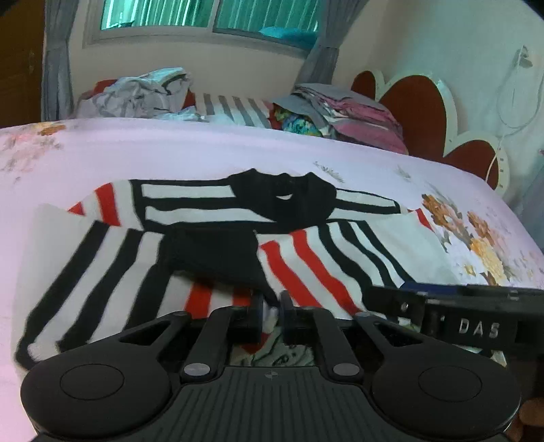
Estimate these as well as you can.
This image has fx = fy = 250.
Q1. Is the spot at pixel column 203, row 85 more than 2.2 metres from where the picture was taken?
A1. No

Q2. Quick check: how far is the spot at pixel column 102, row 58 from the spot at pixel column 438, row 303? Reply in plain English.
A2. That's roughly 1.966 metres.

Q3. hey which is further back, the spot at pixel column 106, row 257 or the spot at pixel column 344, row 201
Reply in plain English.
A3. The spot at pixel column 344, row 201 is further.

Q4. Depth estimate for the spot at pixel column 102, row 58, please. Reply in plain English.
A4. Maybe 1.065 metres.

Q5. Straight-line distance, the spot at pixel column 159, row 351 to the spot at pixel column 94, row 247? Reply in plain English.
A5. ~0.175 metres

